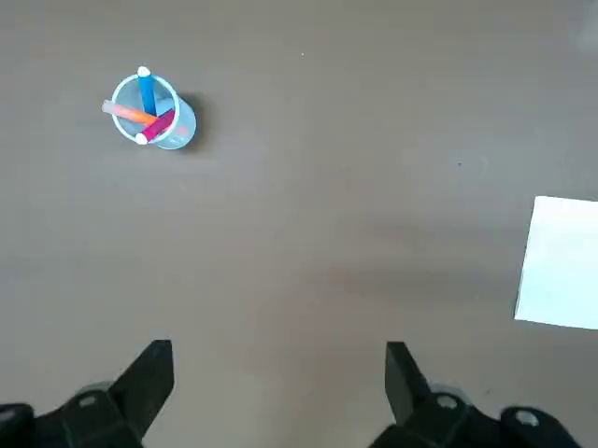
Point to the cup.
(174,127)
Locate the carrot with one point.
Not found.
